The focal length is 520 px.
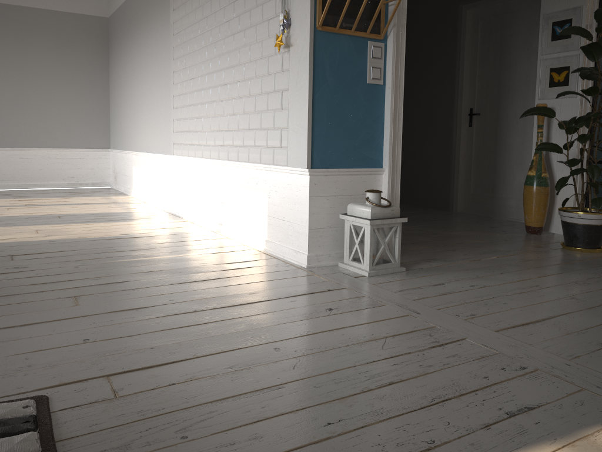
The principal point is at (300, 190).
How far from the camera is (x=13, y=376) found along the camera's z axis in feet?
5.33

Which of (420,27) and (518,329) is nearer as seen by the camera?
(518,329)

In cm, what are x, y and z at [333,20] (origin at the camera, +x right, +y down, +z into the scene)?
(19, -101, 308)

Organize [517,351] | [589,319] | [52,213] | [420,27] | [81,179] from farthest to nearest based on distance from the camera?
[81,179] → [420,27] → [52,213] → [589,319] → [517,351]

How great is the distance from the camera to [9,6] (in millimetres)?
7366

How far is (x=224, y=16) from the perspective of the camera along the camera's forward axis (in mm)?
4059

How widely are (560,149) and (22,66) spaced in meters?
7.14

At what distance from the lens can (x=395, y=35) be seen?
10.7 ft

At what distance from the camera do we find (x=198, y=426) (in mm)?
1363

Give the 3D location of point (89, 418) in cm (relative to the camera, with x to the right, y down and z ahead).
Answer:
(-57, 61, 139)

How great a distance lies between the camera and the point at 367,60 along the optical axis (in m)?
3.24

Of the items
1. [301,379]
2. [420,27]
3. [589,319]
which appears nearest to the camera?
[301,379]

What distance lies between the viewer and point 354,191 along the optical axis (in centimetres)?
328

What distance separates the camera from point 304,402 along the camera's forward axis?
1500 mm

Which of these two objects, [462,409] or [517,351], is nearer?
[462,409]

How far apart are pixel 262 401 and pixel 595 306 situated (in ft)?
5.93

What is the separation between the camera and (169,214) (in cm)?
528

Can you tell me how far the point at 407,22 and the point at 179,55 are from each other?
9.82ft

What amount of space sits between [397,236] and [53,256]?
2.16 metres

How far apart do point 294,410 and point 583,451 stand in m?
0.74

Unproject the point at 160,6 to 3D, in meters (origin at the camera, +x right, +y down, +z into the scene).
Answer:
(-1.53, -2.00, 5.66)

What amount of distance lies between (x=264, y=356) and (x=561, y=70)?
12.9 feet

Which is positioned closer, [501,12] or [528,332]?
[528,332]
